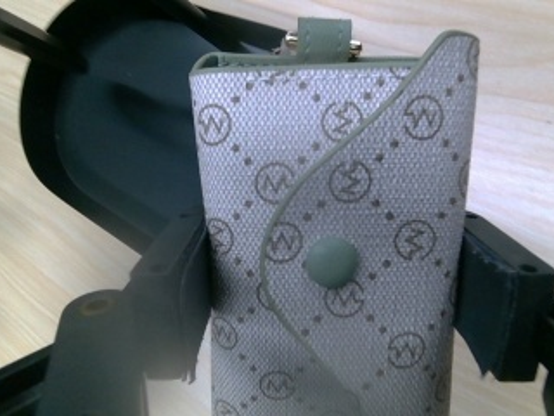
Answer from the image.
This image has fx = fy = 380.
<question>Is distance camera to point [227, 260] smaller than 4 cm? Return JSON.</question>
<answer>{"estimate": false}</answer>
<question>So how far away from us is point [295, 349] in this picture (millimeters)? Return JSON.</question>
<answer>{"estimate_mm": 82}</answer>
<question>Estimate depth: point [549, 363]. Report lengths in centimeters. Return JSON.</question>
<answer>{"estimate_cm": 6.5}</answer>
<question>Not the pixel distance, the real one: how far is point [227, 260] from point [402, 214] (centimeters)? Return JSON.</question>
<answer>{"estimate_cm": 3.8}</answer>
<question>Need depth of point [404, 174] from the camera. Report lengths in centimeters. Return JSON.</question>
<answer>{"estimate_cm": 7.2}</answer>
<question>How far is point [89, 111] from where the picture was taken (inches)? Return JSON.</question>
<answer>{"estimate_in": 11.8}</answer>
